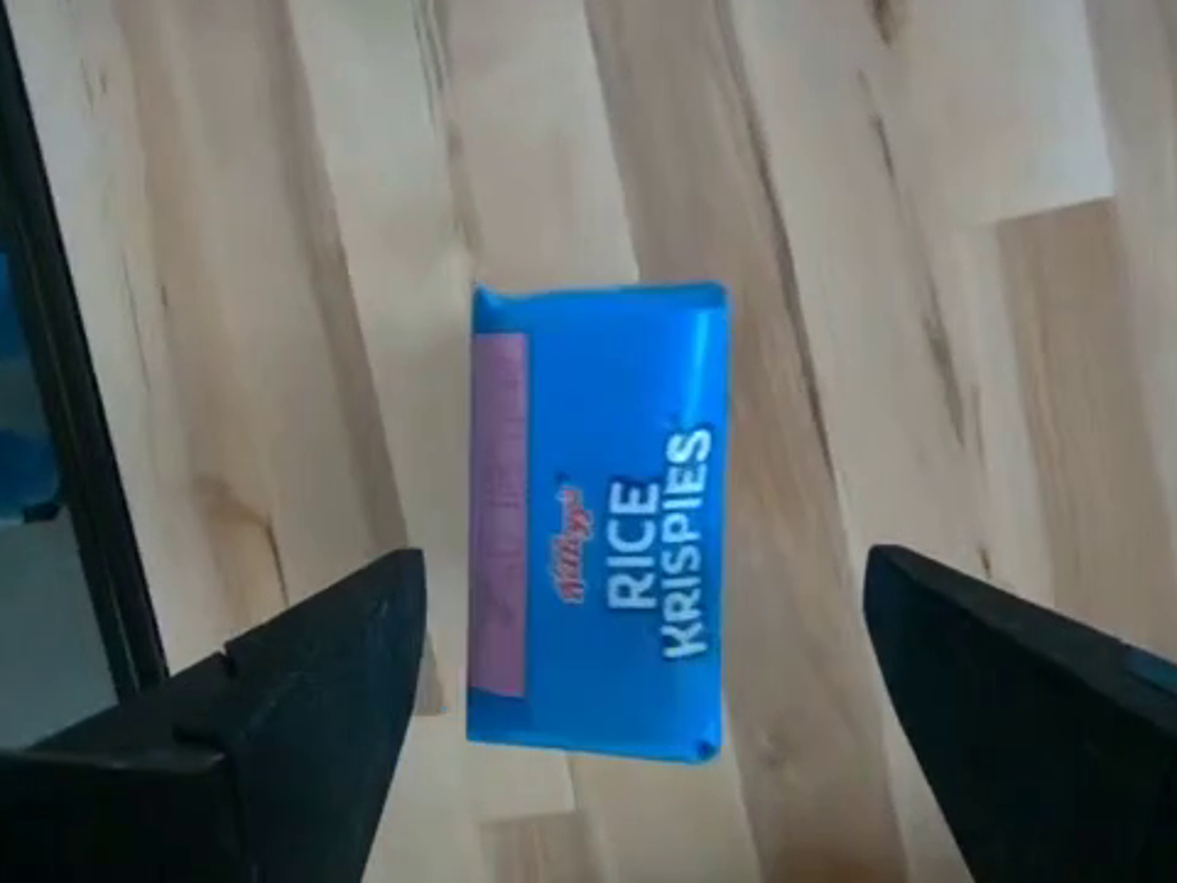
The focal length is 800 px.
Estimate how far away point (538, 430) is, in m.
0.116
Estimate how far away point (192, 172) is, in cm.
25.7
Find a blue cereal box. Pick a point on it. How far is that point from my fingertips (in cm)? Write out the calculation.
Where the fingertips would meet: pixel (656, 578), depth ≈ 10.9 cm
Blue cereal box: pixel (597, 513), depth ≈ 11.5 cm
Ahead = object depth - fingertip depth = 11.5 - 10.9 = 0.6 cm
Right of the fingertips ≈ -0.8 cm
Down from the fingertips ≈ -0.8 cm
Total distance = √(ahead² + right² + down²) = √(0.6² + (-0.8)² + (-0.8)²) = 1.3 cm
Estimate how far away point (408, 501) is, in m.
0.256
